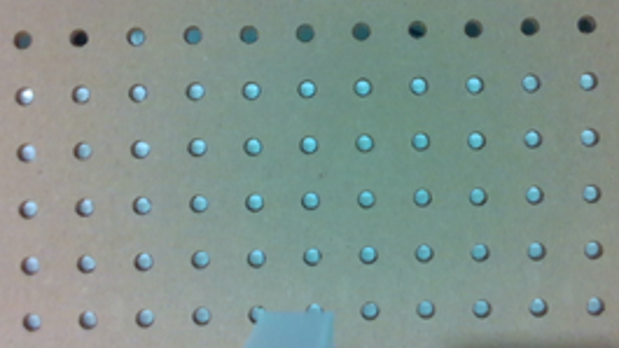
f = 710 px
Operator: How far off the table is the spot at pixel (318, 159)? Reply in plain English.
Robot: Measured up from the table, the spot at pixel (318, 159) is at 0 mm.
